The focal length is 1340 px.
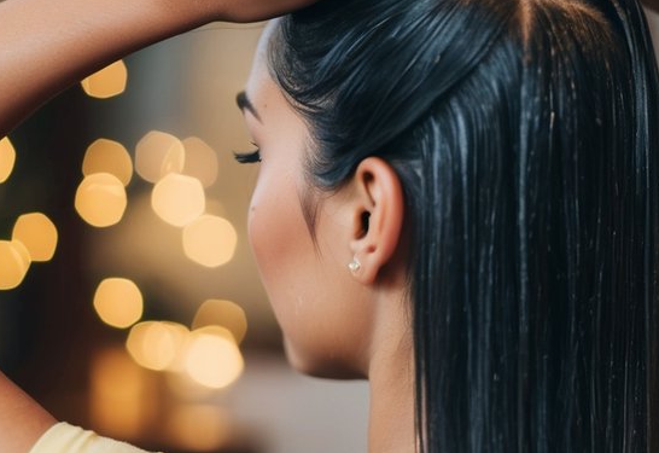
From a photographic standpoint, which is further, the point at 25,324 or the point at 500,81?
the point at 25,324

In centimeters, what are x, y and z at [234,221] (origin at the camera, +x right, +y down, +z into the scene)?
(-21, -1, 300)

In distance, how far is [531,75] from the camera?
2.37ft

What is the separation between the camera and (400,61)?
0.76 meters

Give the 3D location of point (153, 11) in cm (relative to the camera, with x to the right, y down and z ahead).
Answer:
(-10, -12, 72)

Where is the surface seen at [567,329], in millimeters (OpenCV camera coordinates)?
(136, 58, 765)

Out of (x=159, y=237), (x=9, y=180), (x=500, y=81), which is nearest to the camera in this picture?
(x=500, y=81)

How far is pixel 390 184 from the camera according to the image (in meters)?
0.75

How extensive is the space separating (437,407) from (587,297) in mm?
106

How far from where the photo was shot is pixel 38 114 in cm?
280

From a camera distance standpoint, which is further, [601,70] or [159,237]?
[159,237]

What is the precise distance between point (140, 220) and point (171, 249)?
94 millimetres

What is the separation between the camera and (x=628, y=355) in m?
0.79

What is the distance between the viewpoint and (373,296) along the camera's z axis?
81 centimetres

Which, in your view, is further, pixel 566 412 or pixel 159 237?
pixel 159 237

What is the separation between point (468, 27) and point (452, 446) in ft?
0.77

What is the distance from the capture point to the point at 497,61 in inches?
28.6

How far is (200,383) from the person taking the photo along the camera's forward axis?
2.97m

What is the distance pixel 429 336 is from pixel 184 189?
225 centimetres

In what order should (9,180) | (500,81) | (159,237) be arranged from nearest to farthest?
(500,81), (9,180), (159,237)

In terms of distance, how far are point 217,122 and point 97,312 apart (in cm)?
50

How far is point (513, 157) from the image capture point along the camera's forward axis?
73cm

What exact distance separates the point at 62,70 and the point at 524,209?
265 millimetres
